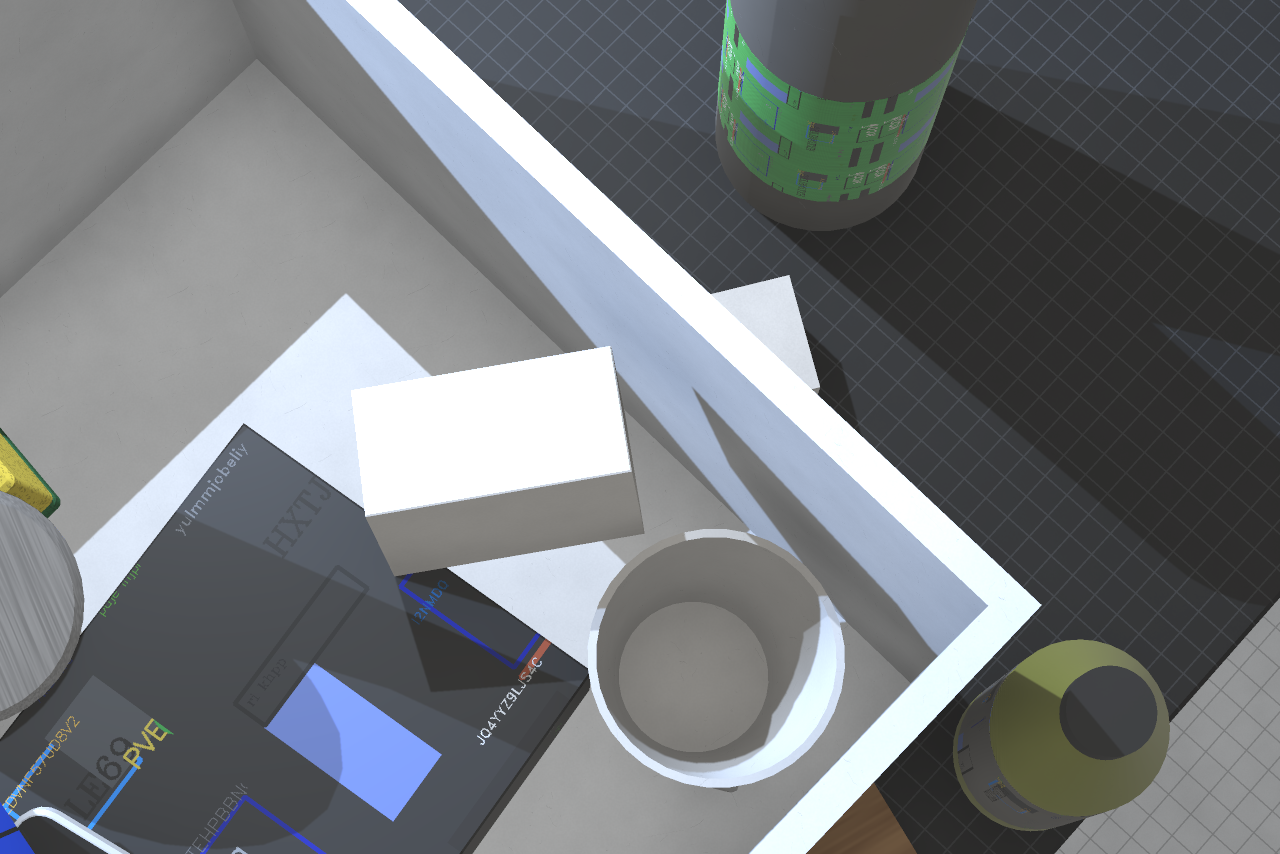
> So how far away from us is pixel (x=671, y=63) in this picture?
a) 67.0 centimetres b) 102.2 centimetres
b)
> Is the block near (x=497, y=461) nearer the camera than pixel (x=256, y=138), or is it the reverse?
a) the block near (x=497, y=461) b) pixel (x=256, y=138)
a)
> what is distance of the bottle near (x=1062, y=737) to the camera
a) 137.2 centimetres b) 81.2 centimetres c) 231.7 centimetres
b)
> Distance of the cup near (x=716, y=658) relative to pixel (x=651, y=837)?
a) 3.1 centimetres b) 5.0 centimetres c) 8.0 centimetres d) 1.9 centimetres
c)
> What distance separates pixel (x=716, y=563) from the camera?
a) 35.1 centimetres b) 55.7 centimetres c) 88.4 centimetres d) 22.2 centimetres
c)
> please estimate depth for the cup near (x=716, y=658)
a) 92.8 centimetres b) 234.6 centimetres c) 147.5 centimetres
a)
